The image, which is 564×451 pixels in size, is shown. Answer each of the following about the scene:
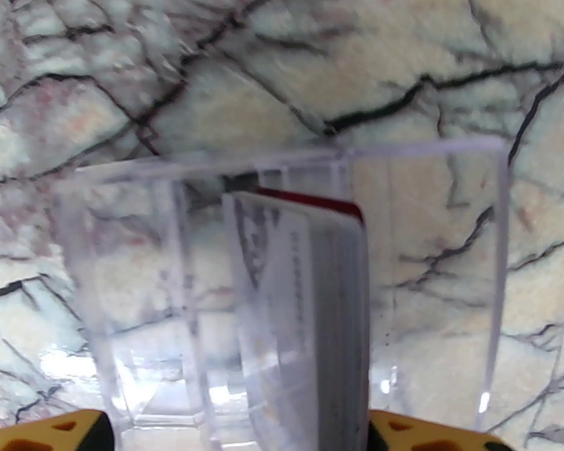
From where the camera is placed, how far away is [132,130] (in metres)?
0.136

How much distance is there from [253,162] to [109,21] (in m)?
0.074

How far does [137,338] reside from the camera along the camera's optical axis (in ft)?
0.497

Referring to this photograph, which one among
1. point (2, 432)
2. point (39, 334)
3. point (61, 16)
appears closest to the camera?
point (2, 432)

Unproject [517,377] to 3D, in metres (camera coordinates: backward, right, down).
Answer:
(-0.161, 0.113, 0.073)

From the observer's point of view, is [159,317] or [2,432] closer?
[2,432]

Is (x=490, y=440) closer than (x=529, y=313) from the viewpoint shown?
Yes

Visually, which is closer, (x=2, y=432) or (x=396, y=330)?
(x=2, y=432)

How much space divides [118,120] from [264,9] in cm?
6.5

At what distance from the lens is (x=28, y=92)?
132mm

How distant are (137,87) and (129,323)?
0.291ft

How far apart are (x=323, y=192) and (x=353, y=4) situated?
68mm

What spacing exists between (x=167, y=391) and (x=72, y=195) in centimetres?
8.7

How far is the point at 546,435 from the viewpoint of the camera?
17.2 cm

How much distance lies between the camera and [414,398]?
16.0 cm

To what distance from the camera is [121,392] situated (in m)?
0.157

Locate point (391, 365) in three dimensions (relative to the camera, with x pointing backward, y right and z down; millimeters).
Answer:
(-156, 45, 56)

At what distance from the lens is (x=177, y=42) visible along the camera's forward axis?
0.131 m

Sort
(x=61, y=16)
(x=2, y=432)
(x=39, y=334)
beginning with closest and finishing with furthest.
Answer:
(x=2, y=432) < (x=61, y=16) < (x=39, y=334)

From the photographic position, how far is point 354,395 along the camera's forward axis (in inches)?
2.82

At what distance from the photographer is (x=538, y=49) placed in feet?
0.437

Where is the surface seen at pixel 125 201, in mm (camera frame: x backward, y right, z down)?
(-141, -55, -8)

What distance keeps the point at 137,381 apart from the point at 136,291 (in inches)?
1.63
